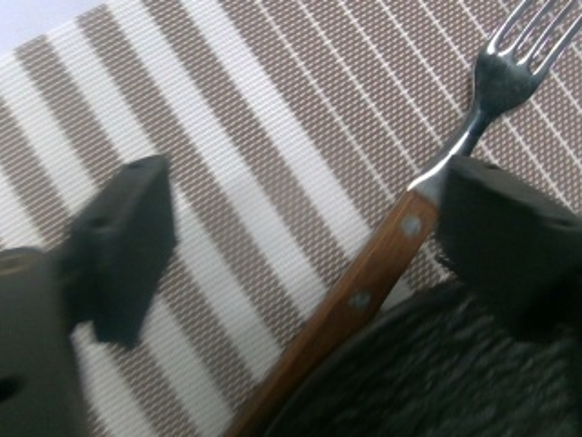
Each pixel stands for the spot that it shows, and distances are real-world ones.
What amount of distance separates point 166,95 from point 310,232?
0.215 ft

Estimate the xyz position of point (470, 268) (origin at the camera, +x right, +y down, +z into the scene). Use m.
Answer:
(0.043, 0.012, 0.095)

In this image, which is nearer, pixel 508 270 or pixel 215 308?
pixel 508 270

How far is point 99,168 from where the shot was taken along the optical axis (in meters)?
0.125

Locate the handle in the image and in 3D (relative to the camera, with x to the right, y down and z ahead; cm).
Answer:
[370,281], at (2.3, 1.8, 11.5)

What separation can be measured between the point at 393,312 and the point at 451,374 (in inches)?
1.05

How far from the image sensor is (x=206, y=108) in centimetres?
13.1

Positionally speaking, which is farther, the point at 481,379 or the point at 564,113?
the point at 564,113

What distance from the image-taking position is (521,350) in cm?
11.2

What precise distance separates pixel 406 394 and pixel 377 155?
0.073 metres

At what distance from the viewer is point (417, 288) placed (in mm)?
129

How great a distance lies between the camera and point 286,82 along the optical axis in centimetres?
13.4

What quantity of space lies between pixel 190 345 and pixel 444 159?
0.336 ft

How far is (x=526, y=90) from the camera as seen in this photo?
0.453 feet

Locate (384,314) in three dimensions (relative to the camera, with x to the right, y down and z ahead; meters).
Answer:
(0.024, 0.025, 0.103)

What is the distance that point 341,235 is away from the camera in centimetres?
12.9

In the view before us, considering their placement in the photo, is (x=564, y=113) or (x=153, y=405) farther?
(x=564, y=113)

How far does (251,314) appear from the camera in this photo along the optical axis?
124mm
